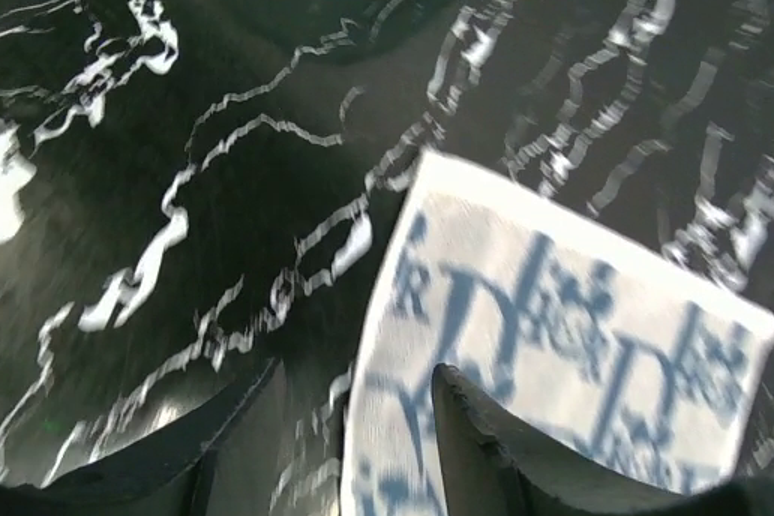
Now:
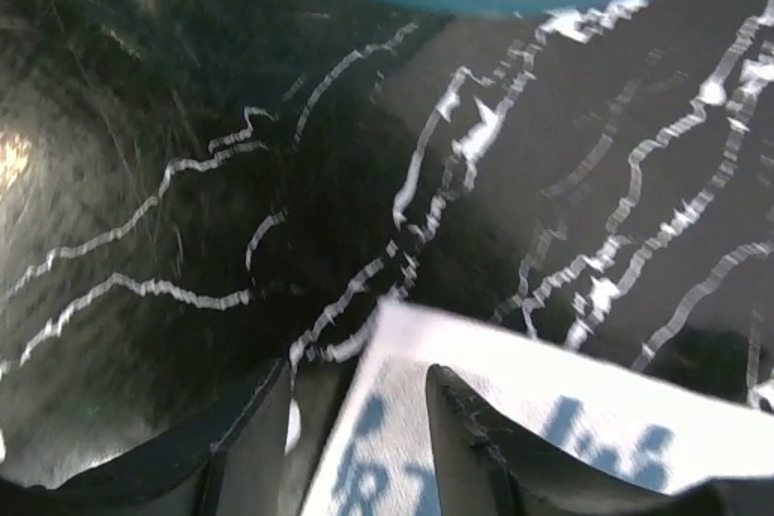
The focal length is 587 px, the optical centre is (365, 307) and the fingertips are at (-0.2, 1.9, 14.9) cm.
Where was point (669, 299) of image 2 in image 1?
[603, 173]
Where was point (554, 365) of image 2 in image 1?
[533, 208]
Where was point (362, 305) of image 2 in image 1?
[410, 152]
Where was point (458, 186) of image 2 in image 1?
[466, 81]
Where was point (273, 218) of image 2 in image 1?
[357, 89]
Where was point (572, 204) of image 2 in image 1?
[536, 100]
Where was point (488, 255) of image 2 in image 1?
[486, 128]
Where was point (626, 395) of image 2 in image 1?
[581, 237]
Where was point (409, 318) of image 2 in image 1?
[439, 163]
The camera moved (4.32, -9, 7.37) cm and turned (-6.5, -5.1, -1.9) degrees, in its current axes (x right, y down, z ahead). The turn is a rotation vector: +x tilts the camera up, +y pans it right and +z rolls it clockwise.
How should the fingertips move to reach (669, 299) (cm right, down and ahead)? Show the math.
In image 1: (603, 173)
Lens distortion: small
Corrected for the turn = (603, 173) rotated by (6.5, 5.1, 1.9) degrees = (682, 103)
Shift in y = 103 - 299 = -196 px
Pixels from centre = 103 - 307 = -204 px
Depth = (focal length · move down - pixels from centre · move ahead) / shift = (587 · (-9) - (-204) · 7.37) / (-196) = (-5283 - (-1503.48)) / (-196) = -3779.52 / (-196) = 19.3 cm
Right of the camera = (x - centre x) · depth / focal length = (669 - 365) · 19.3 / 587 = 10.0 cm
Down from the camera = (y - centre y) · depth / focal length = (299 - 307) · 19.3 / 587 = -0.3 cm
Offset = (right, down, depth) - fingertips = (10.0, -0.3, 19.3) - (-0.2, 1.9, 14.9) = (10.2, -2.2, 4.4) cm
Is that point where the fingertips would close? no
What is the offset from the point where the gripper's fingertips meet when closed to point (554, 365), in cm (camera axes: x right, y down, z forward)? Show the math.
In image 1: (533, 208)
Lens distortion: small
Corrected for the turn = (533, 208) rotated by (6.5, 5.1, 1.9) degrees = (601, 141)
Shift in y = 141 - 365 = -224 px
Pixels from centre = 141 - 307 = -166 px
Depth = (focal length · move down - pixels from centre · move ahead) / shift = (587 · (-9) - (-166) · 7.37) / (-224) = (-5283 - (-1223.42)) / (-224) = -4059.58 / (-224) = 18.1 cm
Right of the camera = (x - centre x) · depth / focal length = (554 - 365) · 18.1 / 587 = 5.8 cm
Down from the camera = (y - centre y) · depth / focal length = (365 - 307) · 18.1 / 587 = 1.8 cm
Offset = (right, down, depth) - fingertips = (5.8, 1.8, 18.1) - (-0.2, 1.9, 14.9) = (6.0, -0.1, 3.2) cm
Is that point where the fingertips would close? no
